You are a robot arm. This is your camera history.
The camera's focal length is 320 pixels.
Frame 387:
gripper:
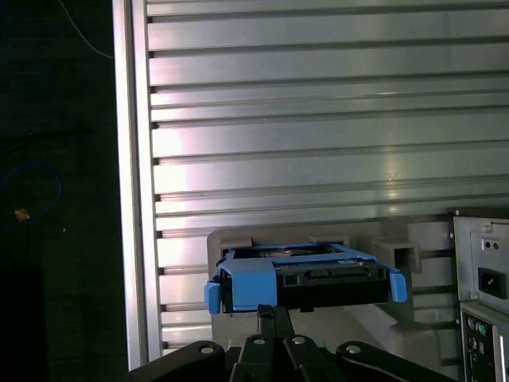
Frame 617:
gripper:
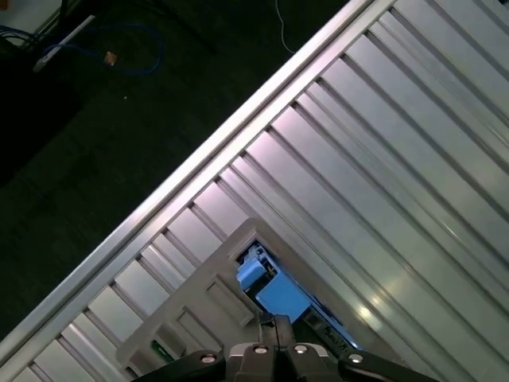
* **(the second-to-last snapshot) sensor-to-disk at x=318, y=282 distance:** 18.8 cm
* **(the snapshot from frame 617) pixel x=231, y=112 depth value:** 117.4 cm
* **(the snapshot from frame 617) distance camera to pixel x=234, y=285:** 32.6 cm
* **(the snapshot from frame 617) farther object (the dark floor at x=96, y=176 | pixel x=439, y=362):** the dark floor at x=96, y=176
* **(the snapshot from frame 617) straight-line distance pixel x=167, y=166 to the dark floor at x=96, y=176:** 26.2 cm
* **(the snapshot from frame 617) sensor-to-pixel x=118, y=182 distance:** 114.8 cm
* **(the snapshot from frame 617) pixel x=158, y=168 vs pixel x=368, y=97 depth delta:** 80.3 cm
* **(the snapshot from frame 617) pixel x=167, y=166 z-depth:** 115.5 cm
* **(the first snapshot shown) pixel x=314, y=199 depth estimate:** 34.5 cm
